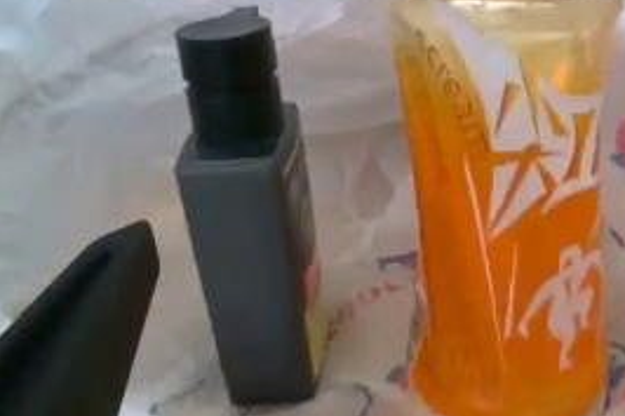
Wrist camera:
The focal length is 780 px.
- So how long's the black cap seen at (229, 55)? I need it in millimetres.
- About 33 millimetres.
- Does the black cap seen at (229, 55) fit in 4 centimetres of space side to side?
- Yes.
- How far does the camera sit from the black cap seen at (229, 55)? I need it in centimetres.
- The black cap seen at (229, 55) sits about 19.1 centimetres away.
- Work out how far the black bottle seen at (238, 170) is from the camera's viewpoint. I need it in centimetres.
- It's roughly 19.6 centimetres from the lens.
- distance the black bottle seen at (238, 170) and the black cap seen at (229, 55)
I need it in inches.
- roughly 1.1 inches
